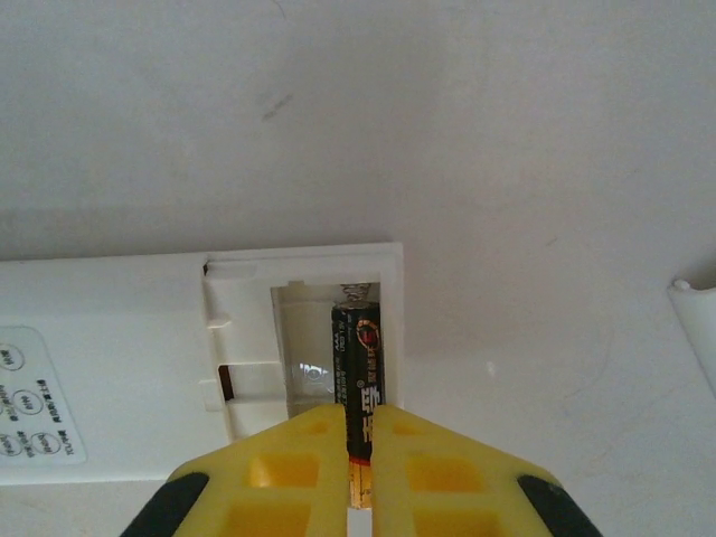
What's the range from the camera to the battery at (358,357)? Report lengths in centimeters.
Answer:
9.2 cm
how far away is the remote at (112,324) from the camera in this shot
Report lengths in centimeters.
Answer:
8.4 cm
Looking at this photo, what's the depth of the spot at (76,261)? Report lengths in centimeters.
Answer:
8.7 cm
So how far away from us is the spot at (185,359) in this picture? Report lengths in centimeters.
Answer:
8.7 cm
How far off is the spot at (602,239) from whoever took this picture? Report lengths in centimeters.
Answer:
9.3 cm
